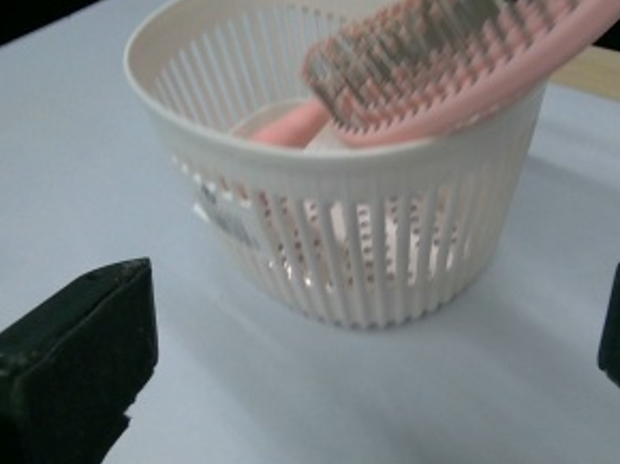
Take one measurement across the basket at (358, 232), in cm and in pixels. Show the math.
True span ~ 17.5 cm
Opposite edges: (154, 12), (492, 251)
Span in pixels = sqrt((492 - 154)**2 + (251 - 12)**2) = 414 px
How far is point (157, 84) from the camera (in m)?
0.196
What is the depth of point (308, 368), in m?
0.193
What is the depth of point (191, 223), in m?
0.257
